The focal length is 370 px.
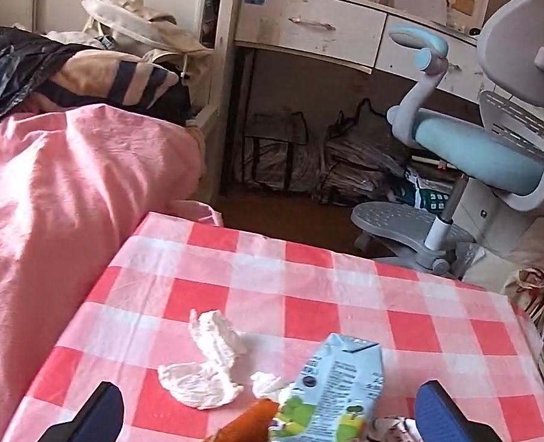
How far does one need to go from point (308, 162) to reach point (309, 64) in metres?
0.453

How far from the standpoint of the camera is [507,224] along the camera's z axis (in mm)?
893

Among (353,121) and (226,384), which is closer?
(226,384)

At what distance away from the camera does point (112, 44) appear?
770 millimetres

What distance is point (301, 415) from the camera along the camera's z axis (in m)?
0.213

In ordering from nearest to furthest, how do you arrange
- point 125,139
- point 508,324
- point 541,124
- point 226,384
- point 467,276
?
point 226,384
point 508,324
point 125,139
point 541,124
point 467,276

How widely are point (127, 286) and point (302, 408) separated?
20.3 centimetres

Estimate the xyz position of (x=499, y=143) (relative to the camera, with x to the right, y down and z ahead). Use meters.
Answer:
(0.440, -0.170, 0.621)

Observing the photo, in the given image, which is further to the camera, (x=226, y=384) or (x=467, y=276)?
(x=467, y=276)

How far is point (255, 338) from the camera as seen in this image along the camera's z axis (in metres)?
0.310

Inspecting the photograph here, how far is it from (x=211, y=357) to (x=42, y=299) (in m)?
0.161

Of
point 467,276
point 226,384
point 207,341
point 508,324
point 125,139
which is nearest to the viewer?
point 226,384

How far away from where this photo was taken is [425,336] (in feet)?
1.133

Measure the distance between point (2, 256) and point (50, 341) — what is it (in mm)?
91

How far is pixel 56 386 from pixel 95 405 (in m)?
0.201

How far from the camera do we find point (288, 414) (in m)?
0.215

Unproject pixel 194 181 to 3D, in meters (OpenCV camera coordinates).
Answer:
(-0.125, -0.066, 0.592)

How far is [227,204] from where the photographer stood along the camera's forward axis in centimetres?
132.1

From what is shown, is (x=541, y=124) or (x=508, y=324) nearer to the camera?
(x=508, y=324)

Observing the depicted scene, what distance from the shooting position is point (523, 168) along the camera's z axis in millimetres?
596

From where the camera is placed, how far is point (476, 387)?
0.296 metres

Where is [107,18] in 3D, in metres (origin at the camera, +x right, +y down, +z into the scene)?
(-0.390, -0.515, 0.751)

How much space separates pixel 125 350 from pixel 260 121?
130.6 cm
